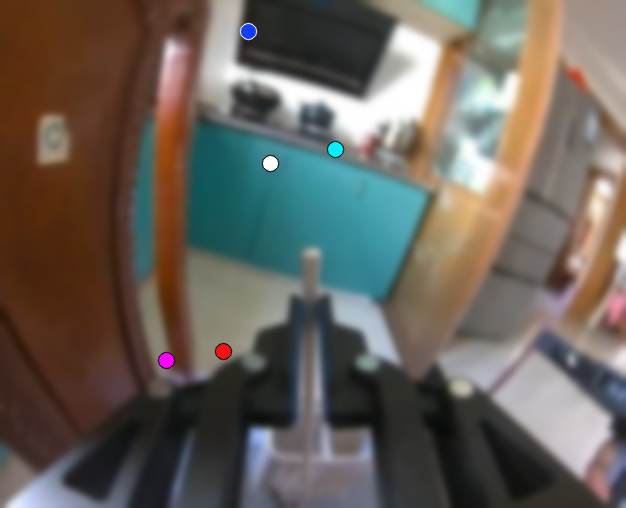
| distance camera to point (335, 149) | 1.455 m. |
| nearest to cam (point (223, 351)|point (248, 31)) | Point (223, 351). |
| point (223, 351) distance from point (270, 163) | 0.941 m. |
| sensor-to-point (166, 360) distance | 0.947 m. |
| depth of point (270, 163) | 1.486 m. |
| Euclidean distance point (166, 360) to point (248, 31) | 1.821 m. |
